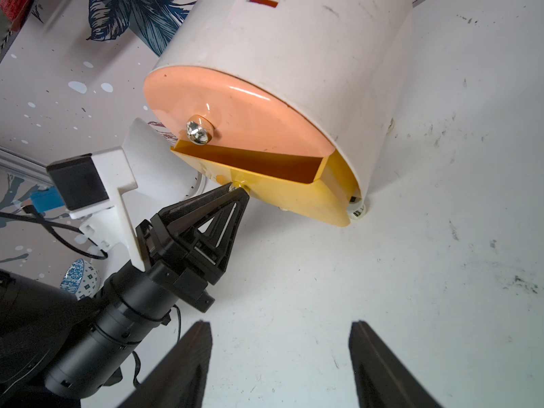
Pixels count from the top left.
**Question:** What's the distance to the point at column 529, row 323 from the camera position?
**Answer:** 195 millimeters

**Question:** Say the depth of the point at column 123, row 271.
**Answer:** 204 millimeters

**Question:** distance camera the point at column 171, row 86
**Answer:** 169 millimeters

**Question:** Camera distance of the point at column 378, row 54?
**Answer:** 169 millimeters

**Question:** From where the camera stands, is the point at column 514, row 82 or the point at column 359, row 121 closer?
**Answer:** the point at column 359, row 121

